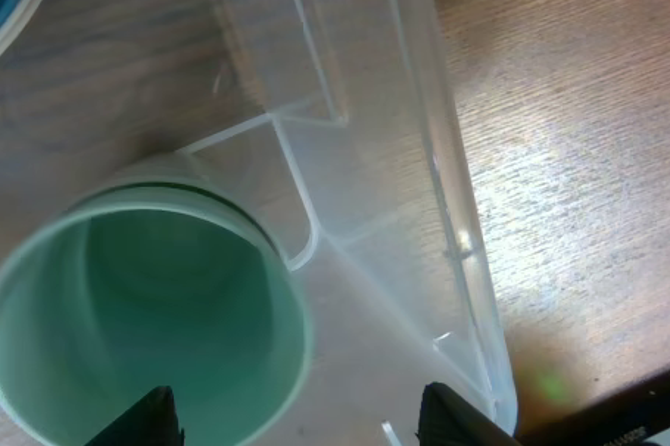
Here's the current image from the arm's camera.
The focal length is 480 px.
Which way — right or left — should the gripper move to back off from the green cup seen at x=137, y=253?
Right.
Hey, if I nudge the gripper 60 millimetres forward, are the fingertips going to end up past the green cup seen at x=137, y=253? Write 1 for yes and 0 for no.
0
